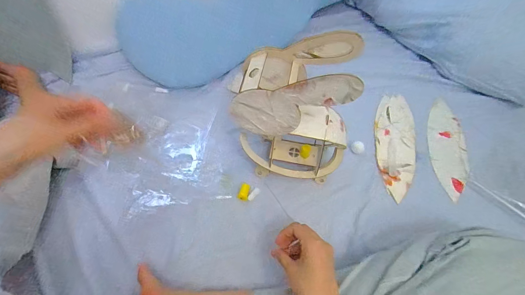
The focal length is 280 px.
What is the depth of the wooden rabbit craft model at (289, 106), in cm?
48.9
